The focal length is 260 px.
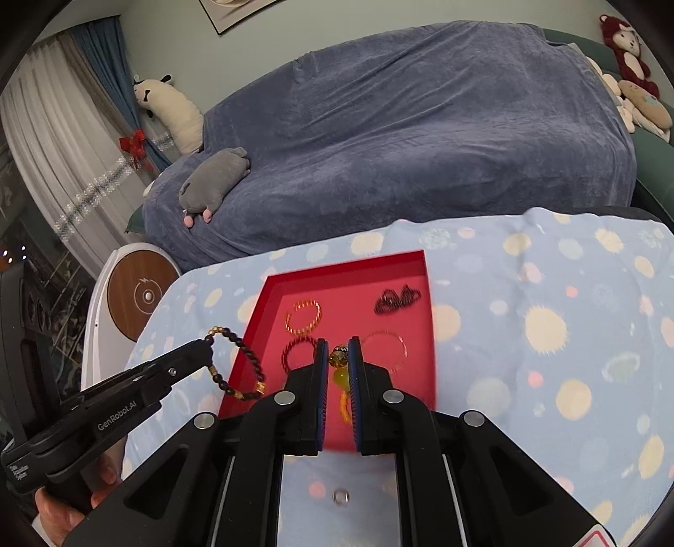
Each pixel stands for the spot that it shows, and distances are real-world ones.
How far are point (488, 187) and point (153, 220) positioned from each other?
1451 millimetres

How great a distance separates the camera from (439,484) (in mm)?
42

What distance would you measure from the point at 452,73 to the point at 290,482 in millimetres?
1355

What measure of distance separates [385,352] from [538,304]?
202mm

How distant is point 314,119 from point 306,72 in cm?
32.1

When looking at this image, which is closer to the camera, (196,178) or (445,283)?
(445,283)

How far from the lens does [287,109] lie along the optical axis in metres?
1.109

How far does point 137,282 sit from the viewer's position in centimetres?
93.7

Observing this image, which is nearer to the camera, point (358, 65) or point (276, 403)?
point (276, 403)

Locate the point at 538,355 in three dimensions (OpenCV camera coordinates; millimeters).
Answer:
(217, 79, 215)

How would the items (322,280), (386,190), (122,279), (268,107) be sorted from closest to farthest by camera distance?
(322,280) → (386,190) → (122,279) → (268,107)

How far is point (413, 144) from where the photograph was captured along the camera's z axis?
770 mm

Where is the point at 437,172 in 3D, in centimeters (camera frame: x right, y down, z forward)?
(30.6, -34.3, 71.6)

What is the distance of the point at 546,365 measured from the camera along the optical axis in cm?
20.4

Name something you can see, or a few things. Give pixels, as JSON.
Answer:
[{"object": "yellow beaded bracelet", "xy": [339, 376]}, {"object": "thin gold bangle", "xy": [386, 346]}, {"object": "orange bracelet", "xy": [344, 406]}]

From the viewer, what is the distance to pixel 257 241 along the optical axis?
1002 mm

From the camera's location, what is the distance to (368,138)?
0.941 metres

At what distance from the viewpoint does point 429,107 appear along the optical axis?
2.763 ft
